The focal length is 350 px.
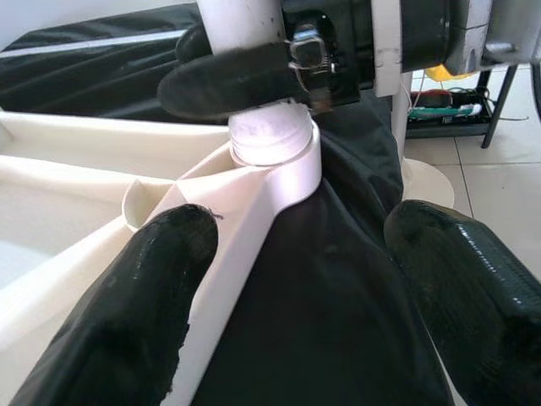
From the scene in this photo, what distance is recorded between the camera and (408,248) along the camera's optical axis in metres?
0.088

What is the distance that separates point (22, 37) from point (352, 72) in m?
0.699

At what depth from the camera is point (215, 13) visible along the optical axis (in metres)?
0.133

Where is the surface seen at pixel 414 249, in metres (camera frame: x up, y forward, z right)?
(-0.012, 0.085, 0.035)

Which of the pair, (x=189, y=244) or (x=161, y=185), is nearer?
(x=189, y=244)

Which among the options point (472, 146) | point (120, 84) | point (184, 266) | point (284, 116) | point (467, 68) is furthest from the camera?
point (472, 146)

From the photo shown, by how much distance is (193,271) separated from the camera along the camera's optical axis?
8.2cm

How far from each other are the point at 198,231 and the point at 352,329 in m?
0.104

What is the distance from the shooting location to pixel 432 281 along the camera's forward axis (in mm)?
77

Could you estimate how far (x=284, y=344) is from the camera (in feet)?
0.530

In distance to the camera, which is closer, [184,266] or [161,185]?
[184,266]

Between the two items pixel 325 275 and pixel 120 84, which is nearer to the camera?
pixel 325 275

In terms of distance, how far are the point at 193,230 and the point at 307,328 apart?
0.102 metres

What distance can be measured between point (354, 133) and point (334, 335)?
0.484ft

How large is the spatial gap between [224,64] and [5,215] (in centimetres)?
22.1

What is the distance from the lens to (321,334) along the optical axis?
0.527 ft

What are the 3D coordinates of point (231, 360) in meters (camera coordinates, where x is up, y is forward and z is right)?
(-0.074, 0.160, -0.020)

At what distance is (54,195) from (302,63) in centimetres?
21.9

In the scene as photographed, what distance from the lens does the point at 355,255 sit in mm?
186

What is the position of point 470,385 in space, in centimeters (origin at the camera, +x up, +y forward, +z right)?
(-3.5, 6.6, 3.8)

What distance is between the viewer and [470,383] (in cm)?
6.6

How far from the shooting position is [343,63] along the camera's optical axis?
5.14 inches

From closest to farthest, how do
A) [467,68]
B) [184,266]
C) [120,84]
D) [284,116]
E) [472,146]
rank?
[184,266], [467,68], [284,116], [120,84], [472,146]
